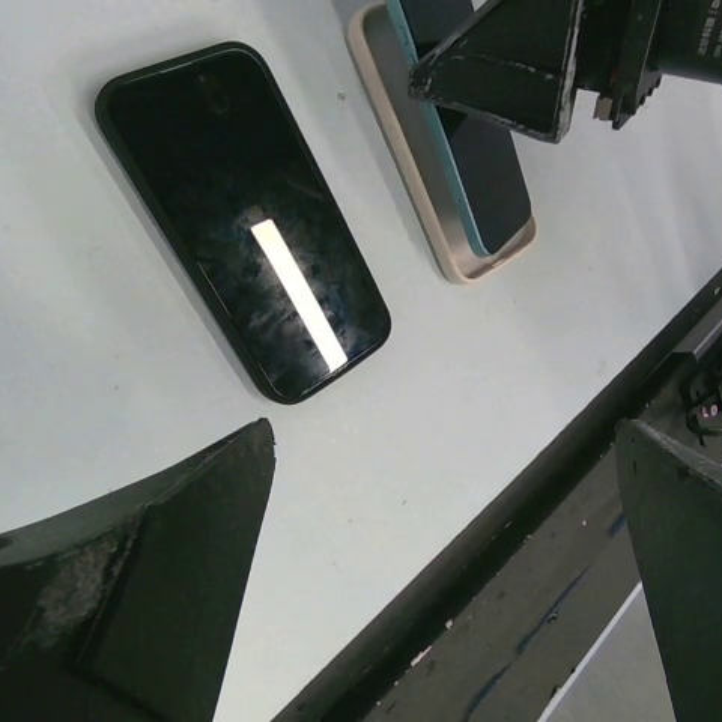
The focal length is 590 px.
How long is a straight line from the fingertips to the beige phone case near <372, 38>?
The beige phone case is located 23.2 centimetres from the end effector's fingertips.
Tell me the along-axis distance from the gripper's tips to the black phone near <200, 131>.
Measured along the approach axis, the fingertips are short of the black phone near <200, 131> by 14.8 centimetres.
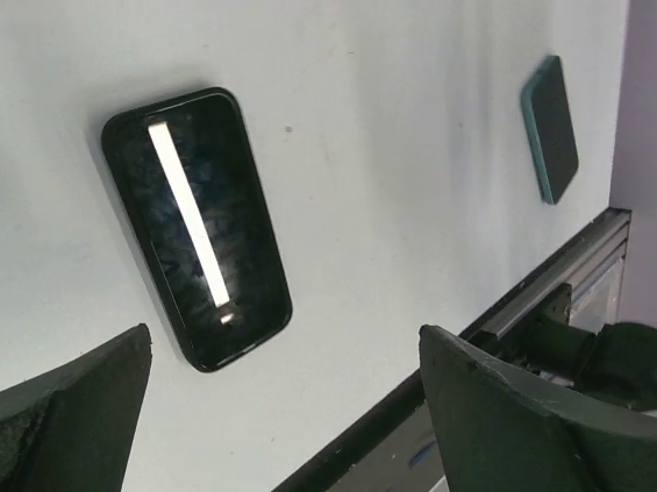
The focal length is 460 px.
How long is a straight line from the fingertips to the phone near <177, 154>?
The phone near <177, 154> is located 12.5 centimetres from the end effector's fingertips.
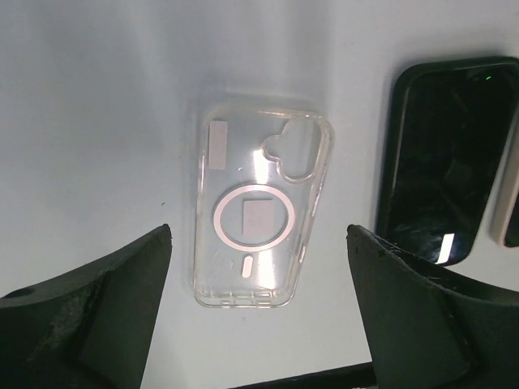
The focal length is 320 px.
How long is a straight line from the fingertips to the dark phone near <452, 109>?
The dark phone near <452, 109> is located 13.7 centimetres from the end effector's fingertips.
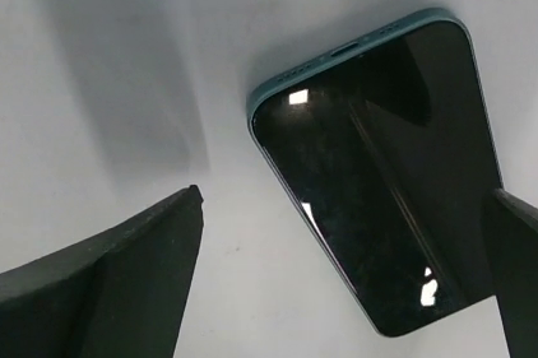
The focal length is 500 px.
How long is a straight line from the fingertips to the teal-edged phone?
The teal-edged phone is located 2.4 centimetres from the end effector's fingertips.
